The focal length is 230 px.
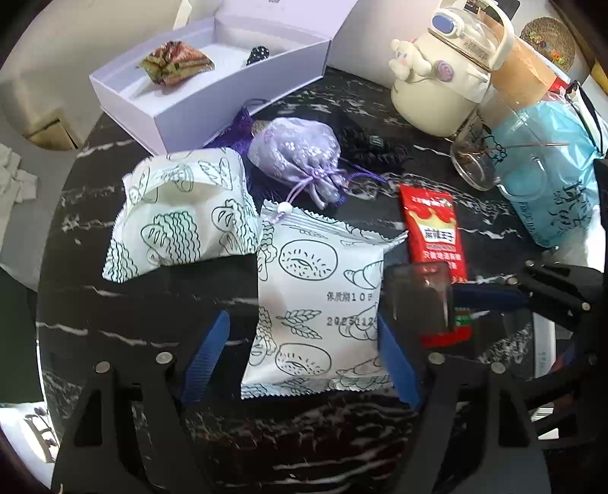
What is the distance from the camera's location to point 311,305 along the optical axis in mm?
109

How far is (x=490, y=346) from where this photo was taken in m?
0.148

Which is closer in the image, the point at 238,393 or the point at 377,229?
the point at 238,393

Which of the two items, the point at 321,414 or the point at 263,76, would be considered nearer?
the point at 321,414

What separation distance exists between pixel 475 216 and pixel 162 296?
0.984 ft

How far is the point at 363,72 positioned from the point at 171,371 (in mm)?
406

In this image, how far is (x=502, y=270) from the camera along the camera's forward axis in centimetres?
17.3

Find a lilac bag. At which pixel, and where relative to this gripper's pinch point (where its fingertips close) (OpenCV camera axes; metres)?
(300, 156), offset (-0.001, -0.103, 0.034)

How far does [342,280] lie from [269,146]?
0.119 metres

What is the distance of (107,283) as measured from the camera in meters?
0.150

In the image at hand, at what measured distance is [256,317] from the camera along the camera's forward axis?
151 mm

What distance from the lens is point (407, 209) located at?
183mm

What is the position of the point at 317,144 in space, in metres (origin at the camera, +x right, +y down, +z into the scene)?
(0.011, -0.079, 0.164)

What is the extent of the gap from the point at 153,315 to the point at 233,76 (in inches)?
8.55

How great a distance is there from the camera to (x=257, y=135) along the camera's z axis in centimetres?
17.4

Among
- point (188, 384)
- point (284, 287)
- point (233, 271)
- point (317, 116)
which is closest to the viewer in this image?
point (188, 384)

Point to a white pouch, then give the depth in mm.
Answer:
(315,300), 109 mm

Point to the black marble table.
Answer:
(125, 334)

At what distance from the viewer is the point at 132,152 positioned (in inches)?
7.82

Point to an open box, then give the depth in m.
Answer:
(228, 103), 0.186 m

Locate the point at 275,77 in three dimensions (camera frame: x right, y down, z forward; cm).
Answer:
(-3.0, -19.0, 20.6)
